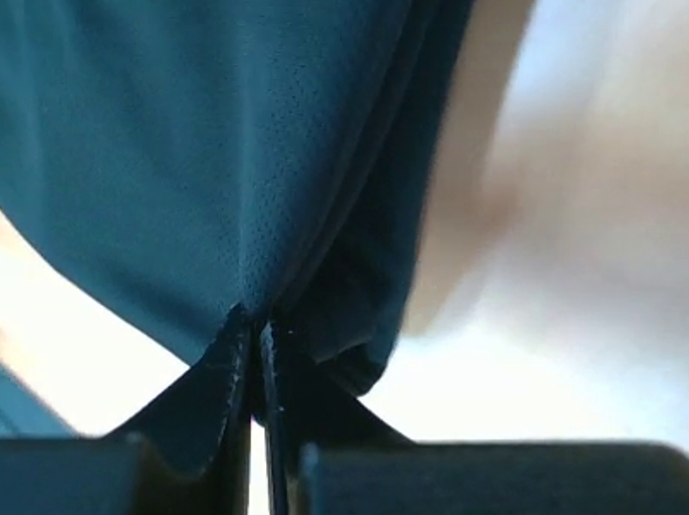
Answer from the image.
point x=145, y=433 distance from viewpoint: 78 millimetres
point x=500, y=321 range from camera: 163 millimetres
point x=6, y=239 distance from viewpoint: 304 millimetres
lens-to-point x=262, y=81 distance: 141 millimetres
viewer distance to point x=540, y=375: 164 millimetres
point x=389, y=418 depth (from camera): 203 millimetres
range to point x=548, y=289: 151 millimetres
